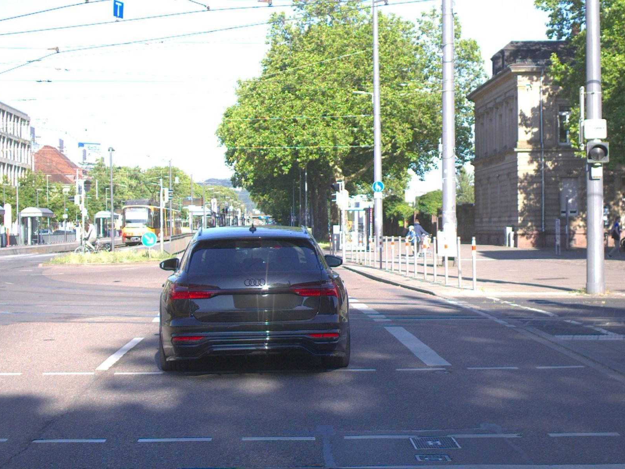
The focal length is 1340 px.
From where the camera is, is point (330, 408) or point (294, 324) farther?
point (294, 324)

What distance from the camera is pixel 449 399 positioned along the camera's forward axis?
1115 centimetres

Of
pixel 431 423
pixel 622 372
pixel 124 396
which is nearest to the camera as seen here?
pixel 431 423

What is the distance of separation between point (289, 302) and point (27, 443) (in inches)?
140

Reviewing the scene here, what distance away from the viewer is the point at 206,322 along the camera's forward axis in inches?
475

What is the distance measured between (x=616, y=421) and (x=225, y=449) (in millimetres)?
3035

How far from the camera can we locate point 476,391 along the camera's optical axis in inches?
460

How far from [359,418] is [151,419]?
1598 mm

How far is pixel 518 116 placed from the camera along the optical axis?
76.3 meters

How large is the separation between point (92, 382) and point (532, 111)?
62584 millimetres

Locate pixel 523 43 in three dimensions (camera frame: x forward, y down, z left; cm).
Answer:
(7870, -1113, -1239)

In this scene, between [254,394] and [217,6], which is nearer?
[254,394]

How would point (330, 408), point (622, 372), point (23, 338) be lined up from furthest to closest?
point (23, 338), point (622, 372), point (330, 408)

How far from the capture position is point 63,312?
2228 centimetres

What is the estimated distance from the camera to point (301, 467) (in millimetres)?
8221

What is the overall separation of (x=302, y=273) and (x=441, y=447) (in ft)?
11.5

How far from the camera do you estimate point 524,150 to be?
7381 centimetres

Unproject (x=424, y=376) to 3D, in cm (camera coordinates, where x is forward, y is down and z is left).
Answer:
(1264, 133, -106)

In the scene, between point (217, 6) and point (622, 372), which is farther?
point (217, 6)

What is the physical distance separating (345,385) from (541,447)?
3432 mm

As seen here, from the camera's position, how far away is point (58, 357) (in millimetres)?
14682

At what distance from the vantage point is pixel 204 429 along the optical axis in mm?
9674

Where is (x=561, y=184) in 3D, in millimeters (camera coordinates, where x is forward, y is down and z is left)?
(72877, -2714, -13533)
